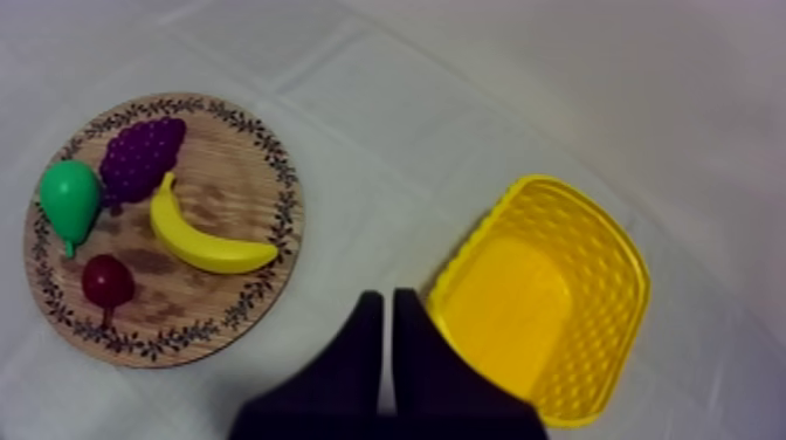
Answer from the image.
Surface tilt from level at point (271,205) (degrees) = 8
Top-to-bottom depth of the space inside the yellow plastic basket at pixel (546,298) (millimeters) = 103
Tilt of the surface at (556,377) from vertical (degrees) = 18
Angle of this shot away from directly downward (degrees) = 29
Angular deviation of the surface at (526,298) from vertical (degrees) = 89
